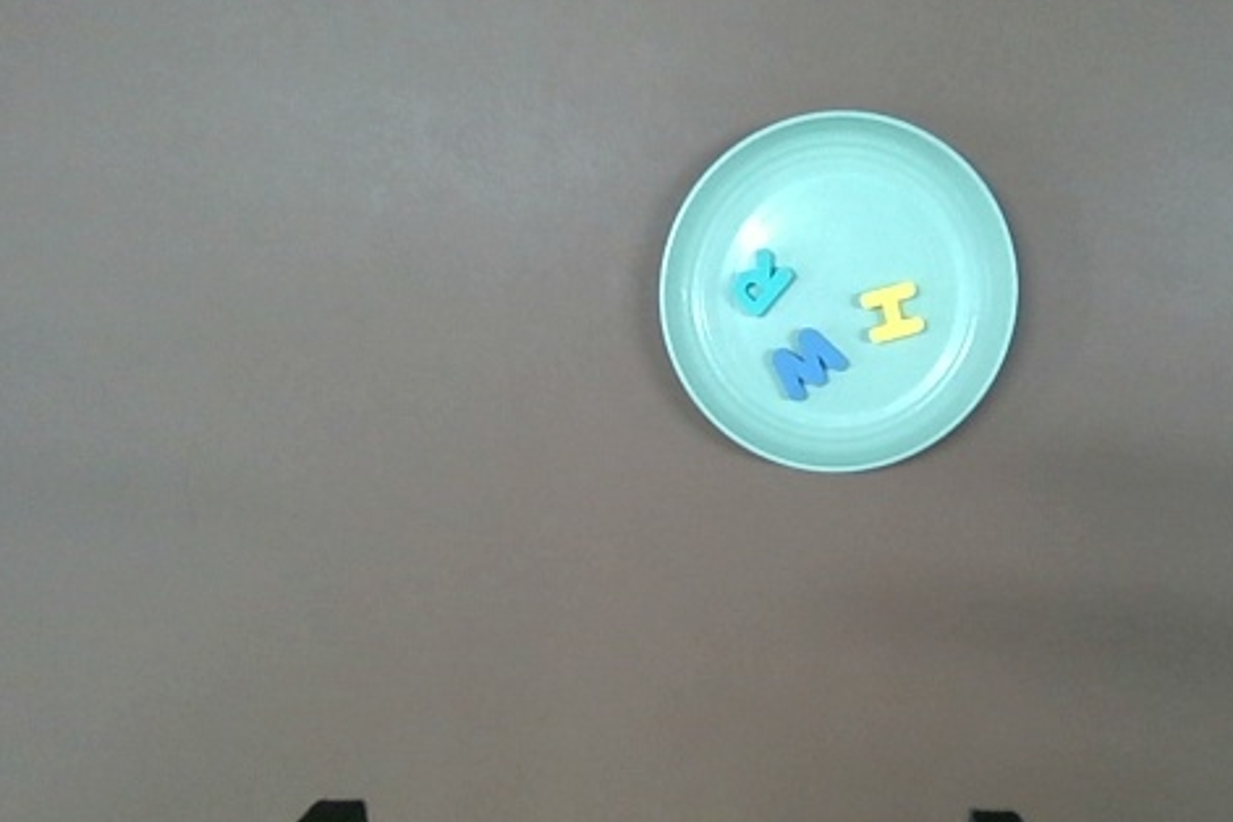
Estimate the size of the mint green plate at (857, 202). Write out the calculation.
Actual size ≈ 19.8 cm
Opposite edges: (839, 113), (839, 469)
Apparent size = 469 - 113 = 356 px
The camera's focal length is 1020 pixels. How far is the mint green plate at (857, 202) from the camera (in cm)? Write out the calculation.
Distance = focal length · actual size / apparent size = 1020 · 19.8 / 356 = 56.7 cm
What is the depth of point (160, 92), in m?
0.592
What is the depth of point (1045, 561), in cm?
61.7
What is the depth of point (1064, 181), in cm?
57.3
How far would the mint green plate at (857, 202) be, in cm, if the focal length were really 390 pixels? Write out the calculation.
Distance = focal length · actual size / apparent size = 390 · 19.8 / 356 = 21.7 cm
